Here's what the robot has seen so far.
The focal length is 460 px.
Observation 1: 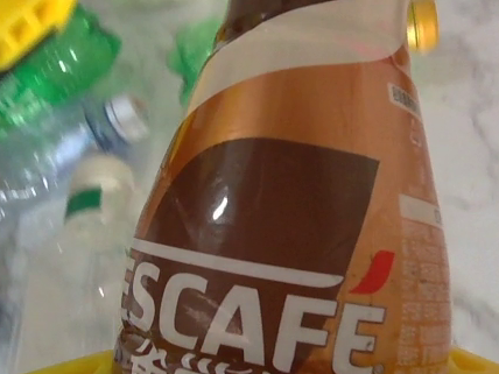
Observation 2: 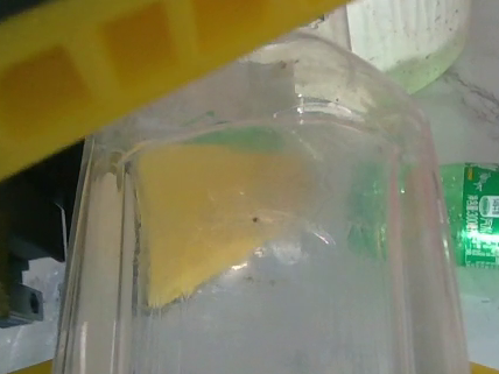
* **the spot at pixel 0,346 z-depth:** 366 millimeters
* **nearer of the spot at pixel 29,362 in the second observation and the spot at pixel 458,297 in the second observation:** the spot at pixel 458,297 in the second observation
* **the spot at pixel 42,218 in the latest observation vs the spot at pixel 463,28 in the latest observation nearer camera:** the spot at pixel 42,218 in the latest observation
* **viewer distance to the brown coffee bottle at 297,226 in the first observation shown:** 59 millimeters
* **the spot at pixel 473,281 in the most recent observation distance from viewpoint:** 266 millimeters
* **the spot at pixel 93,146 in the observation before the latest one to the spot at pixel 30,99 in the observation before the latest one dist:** 74 millimeters
